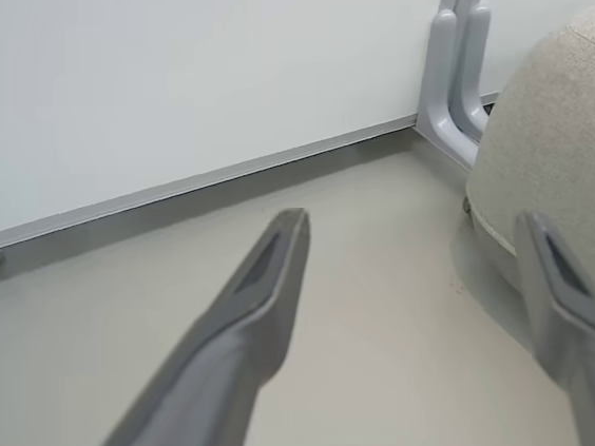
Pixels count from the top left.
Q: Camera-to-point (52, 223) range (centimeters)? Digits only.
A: 63.3
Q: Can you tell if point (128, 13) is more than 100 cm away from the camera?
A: nope
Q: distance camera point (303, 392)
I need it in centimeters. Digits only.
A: 53.1
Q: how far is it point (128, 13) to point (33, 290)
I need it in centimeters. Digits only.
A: 33.1
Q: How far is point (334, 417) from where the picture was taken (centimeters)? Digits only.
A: 50.8
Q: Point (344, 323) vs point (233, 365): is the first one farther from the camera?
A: yep
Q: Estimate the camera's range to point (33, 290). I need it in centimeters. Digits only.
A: 64.3
